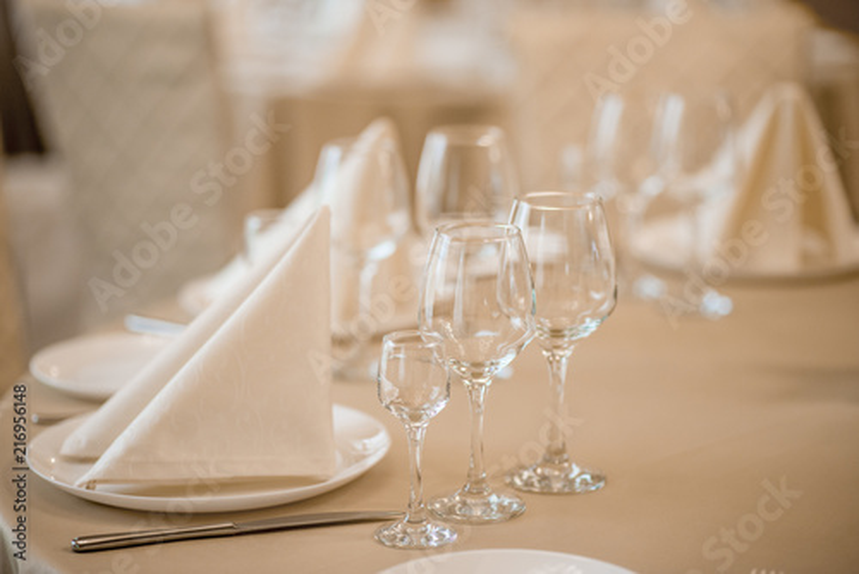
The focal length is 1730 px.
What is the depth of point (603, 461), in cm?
127.3
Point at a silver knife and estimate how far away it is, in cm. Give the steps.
Position in the image: (224, 530)
Edge pixels: (73, 543), (399, 512)
Span in pixels = sqrt((399 - 73)^2 + (543 - 512)^2) = 327 px
Real span ≈ 20.9 cm
Depth = focal length * real span / span in pixels = 1730 * 20.9 / 327 = 110.6 cm
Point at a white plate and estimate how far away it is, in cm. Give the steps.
Position in the image: (217, 495)
Edge pixels: (38, 475), (389, 447)
Span in pixels = sqrt((389 - 38)^2 + (475 - 447)^2) = 352 px
Real span ≈ 24.4 cm
Depth = focal length * real span / span in pixels = 1730 * 24.4 / 352 = 119.9 cm
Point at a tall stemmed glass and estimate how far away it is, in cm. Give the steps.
Position in the image: (566, 311)
Edge pixels: (559, 490), (569, 195)
Span in pixels = sqrt((569 - 559)^2 + (490 - 195)^2) = 295 px
Real span ≈ 20.6 cm
Depth = focal length * real span / span in pixels = 1730 * 20.6 / 295 = 120.8 cm
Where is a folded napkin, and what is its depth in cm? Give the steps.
Position in the image: (231, 387)
Edge pixels: (90, 487), (327, 294)
Span in pixels = sqrt((327 - 90)^2 + (487 - 294)^2) = 306 px
Real span ≈ 20.9 cm
Depth = focal length * real span / span in pixels = 1730 * 20.9 / 306 = 118.2 cm
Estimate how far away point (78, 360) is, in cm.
148.9
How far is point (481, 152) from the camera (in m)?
1.519
